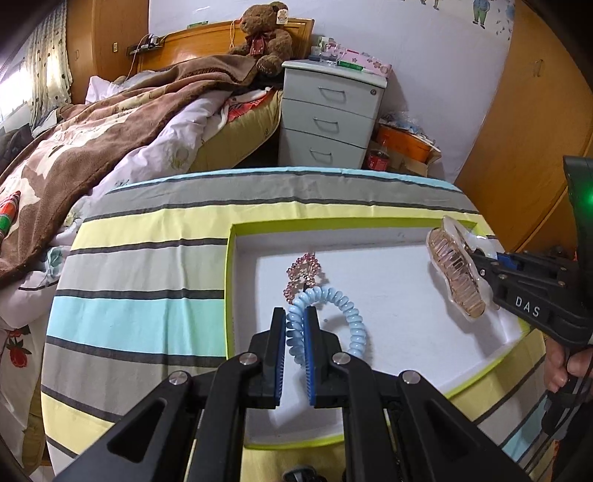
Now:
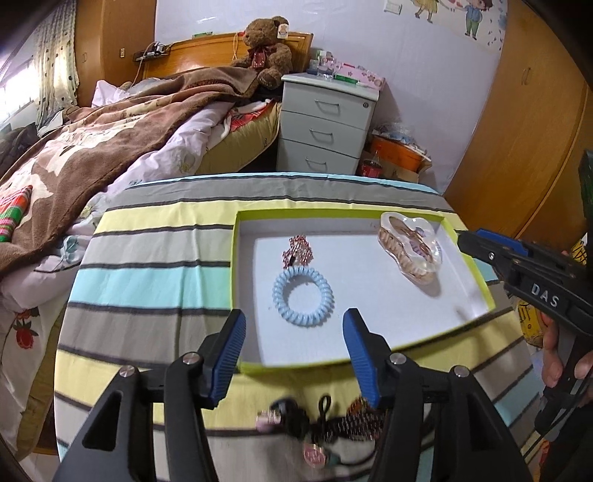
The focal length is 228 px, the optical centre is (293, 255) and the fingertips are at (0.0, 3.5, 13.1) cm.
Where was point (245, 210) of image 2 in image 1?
[242, 222]
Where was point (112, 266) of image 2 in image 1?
[87, 293]
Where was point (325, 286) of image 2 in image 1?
[356, 319]
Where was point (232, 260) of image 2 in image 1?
[226, 289]
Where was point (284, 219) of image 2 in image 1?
[292, 232]
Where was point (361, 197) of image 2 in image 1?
[383, 197]
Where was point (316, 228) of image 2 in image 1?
[333, 240]
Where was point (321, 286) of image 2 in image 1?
[351, 319]
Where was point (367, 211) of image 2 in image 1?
[395, 218]
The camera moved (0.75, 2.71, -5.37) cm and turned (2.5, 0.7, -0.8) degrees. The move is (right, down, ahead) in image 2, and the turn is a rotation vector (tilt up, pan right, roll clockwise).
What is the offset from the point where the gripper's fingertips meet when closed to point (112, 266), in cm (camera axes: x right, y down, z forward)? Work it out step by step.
Same point in image 1: (87, 293)
Lens distortion: too large to triangulate
Depth by eye ≈ 19.5 cm
Right of the camera ≈ -20.2 cm
Down from the camera ≈ 1.2 cm
From the fingertips = (right, down, depth) - fingertips = (-20.2, 1.2, 19.5) - (0.0, 3.5, 13.1) = (-20.2, -2.3, 6.4) cm
Would closing now pinch that exact spot? no
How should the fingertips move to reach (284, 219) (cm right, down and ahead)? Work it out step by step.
Same point in image 1: (292, 232)
Lens distortion: small
With the camera's turn undone = (292, 232) rotated by (-2.5, -0.7, 0.8) degrees = (289, 242)
Shift in y = 242 - 219 = 23 px
Pixels from centre = 242 - 255 = -13 px
Depth = (focal length * move down - pixels from centre * move ahead) / shift = (228 * 2.71 - (-13) * (-5.37)) / 23 = (617.88 - 69.81) / 23 = 548.07 / 23 = 23.8 cm
Right of the camera = (x - centre x) * depth / focal length = (284 - 293) * 23.8 / 228 = -0.9 cm
Down from the camera = (y - centre y) * depth / focal length = (219 - 255) * 23.8 / 228 = -3.8 cm
From the fingertips = (right, down, depth) - fingertips = (-0.9, -3.8, 23.8) - (0.0, 3.5, 13.1) = (-0.9, -7.3, 10.7) cm
Would closing now pinch that exact spot? no
